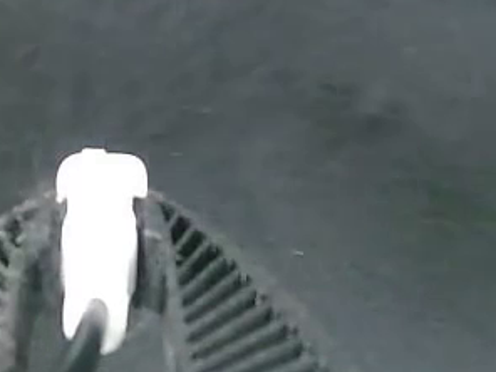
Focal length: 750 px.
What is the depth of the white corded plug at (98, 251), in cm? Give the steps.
Real size: about 1.2 cm
Edges: (61, 251), (138, 251)
Apparent size = 138 - 61 = 77 px
Distance = focal length * real size / apparent size = 750 * 1.2 / 77 = 11.7 cm
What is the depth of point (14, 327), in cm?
9.9
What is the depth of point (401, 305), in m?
0.20
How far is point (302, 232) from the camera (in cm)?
20.7
